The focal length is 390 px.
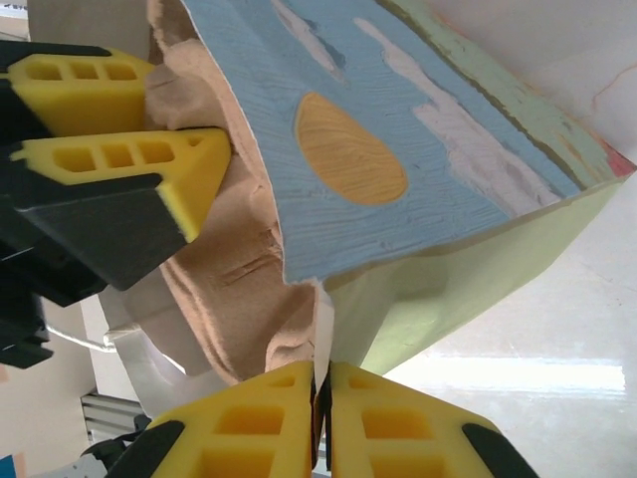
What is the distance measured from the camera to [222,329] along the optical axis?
6.08 inches

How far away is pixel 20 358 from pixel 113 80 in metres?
0.101

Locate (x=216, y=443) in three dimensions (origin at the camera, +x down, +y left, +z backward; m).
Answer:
(0.031, 0.015, -0.059)

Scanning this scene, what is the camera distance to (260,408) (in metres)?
0.071

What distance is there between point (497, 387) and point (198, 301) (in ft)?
0.919

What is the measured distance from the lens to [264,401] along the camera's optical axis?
0.071 m

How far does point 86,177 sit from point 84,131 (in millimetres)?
46

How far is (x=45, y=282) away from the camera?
13.0 cm

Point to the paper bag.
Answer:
[448, 289]

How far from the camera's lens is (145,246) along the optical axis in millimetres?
132

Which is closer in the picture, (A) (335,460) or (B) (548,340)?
(A) (335,460)

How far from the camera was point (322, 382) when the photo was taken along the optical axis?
8.0 cm

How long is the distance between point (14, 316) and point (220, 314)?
2.58 inches

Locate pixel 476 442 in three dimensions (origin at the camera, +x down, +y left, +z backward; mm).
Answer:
(31, -24, -59)

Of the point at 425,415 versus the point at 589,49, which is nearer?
the point at 425,415

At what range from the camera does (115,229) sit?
4.67 inches

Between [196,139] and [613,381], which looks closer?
[196,139]

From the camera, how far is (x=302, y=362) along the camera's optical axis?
0.087m
